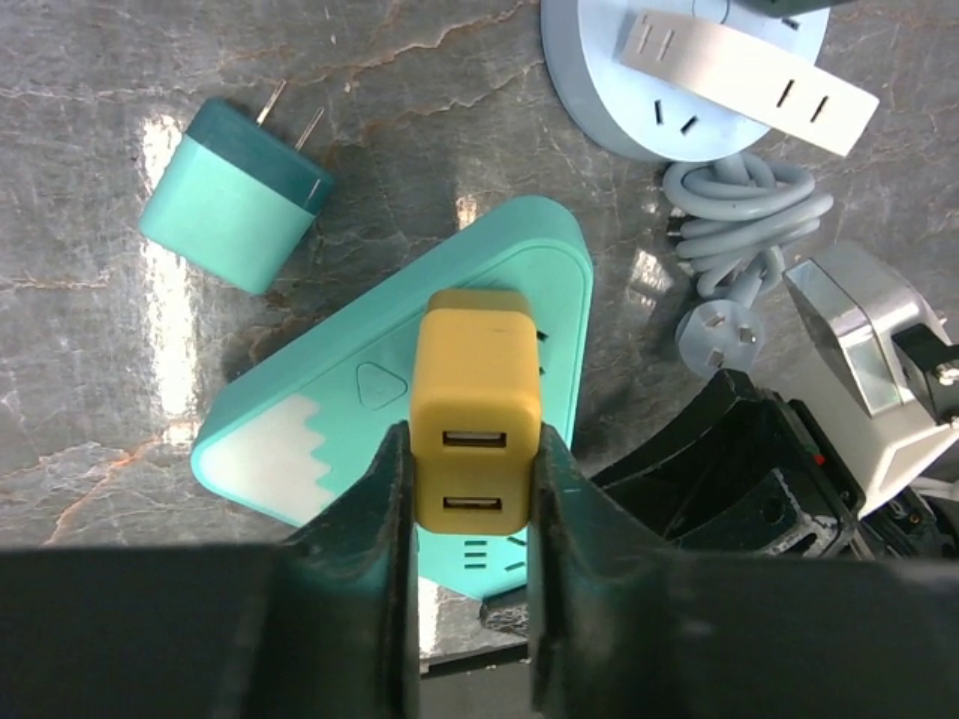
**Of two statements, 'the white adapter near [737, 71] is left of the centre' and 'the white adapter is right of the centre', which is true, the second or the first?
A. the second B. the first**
A.

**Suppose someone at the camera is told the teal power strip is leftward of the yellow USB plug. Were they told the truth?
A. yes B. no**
A.

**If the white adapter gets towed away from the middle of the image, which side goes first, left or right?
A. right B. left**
A.

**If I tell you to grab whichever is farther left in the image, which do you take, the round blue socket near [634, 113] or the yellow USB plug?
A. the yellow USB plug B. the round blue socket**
A.

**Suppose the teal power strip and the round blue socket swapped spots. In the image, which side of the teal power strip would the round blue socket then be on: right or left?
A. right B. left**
B.

